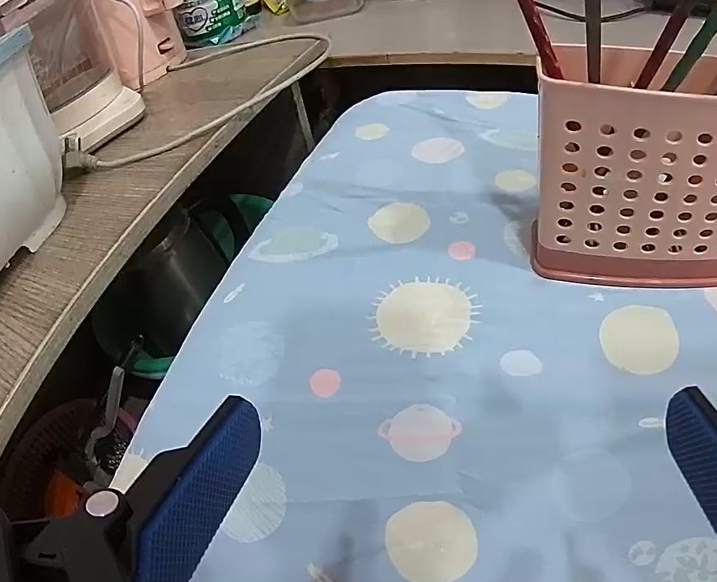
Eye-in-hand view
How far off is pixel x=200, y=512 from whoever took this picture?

About 8.8 cm

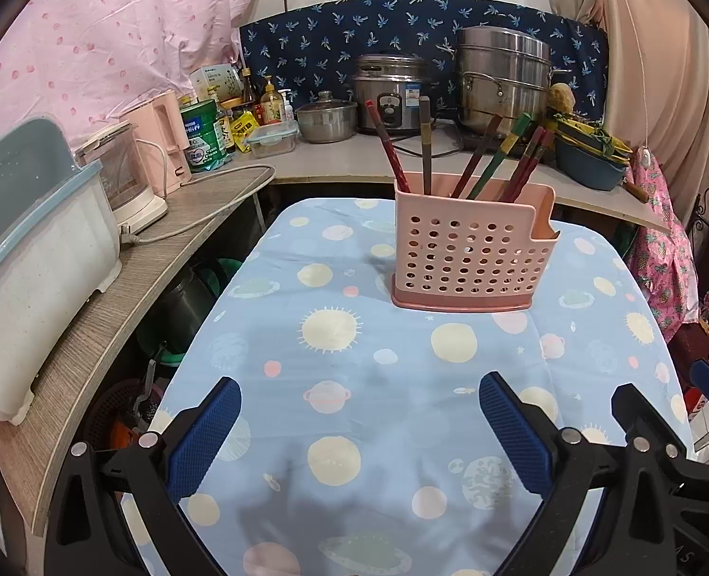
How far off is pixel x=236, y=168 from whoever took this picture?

About 60.7 cm

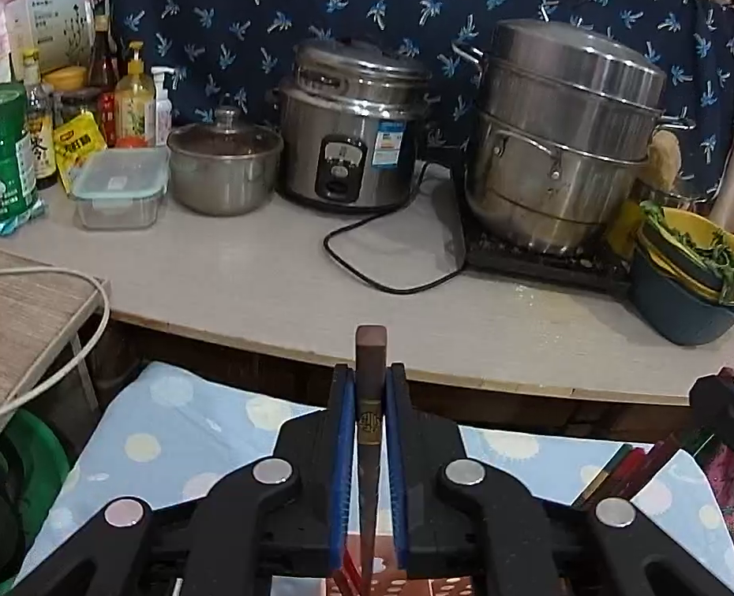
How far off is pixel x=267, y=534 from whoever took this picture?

About 7.0 cm

